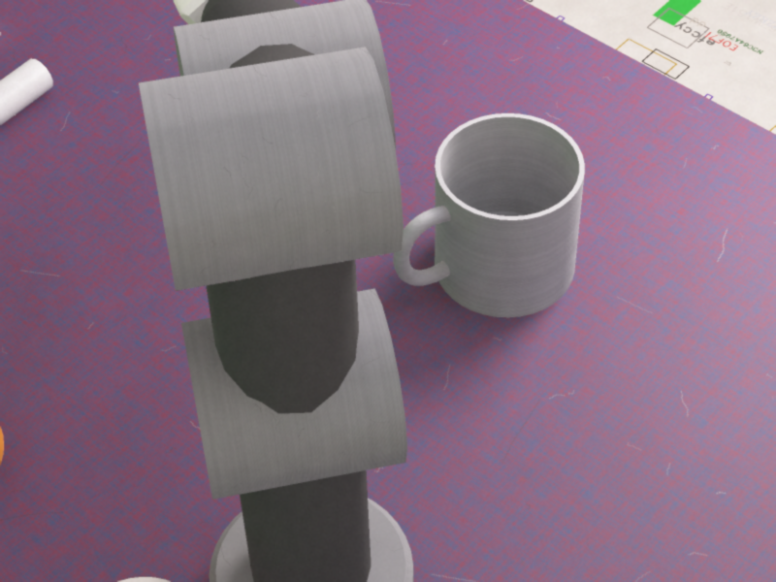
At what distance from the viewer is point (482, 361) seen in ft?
3.424

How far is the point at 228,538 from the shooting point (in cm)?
92.4

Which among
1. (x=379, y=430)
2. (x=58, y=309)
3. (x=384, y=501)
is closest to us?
(x=379, y=430)

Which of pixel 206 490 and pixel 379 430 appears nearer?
pixel 379 430

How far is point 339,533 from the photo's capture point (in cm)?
83.7

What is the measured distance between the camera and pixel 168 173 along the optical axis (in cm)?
63.2

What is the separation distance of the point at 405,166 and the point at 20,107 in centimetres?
27.4

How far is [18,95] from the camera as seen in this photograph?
1177mm

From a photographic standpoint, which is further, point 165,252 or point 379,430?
point 165,252

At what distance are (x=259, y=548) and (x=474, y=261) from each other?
0.854ft

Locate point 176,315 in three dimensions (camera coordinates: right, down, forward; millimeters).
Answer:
(-134, 16, 1072)

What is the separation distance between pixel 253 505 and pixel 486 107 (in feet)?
1.490

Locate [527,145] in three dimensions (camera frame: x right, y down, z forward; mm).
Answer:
(88, -92, 1069)

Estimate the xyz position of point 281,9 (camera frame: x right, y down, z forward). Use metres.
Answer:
(-0.052, -0.138, 0.827)

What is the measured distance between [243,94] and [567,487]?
16.40 inches

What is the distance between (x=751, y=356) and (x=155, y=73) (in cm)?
47.2

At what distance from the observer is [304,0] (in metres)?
1.267

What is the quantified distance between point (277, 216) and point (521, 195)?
48.0 centimetres

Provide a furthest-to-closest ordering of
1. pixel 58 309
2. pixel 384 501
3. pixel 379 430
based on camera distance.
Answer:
pixel 58 309
pixel 384 501
pixel 379 430

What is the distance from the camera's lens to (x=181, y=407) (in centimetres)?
102.5

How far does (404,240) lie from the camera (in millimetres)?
1017

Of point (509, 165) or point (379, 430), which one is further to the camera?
point (509, 165)

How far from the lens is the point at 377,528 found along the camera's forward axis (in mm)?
926
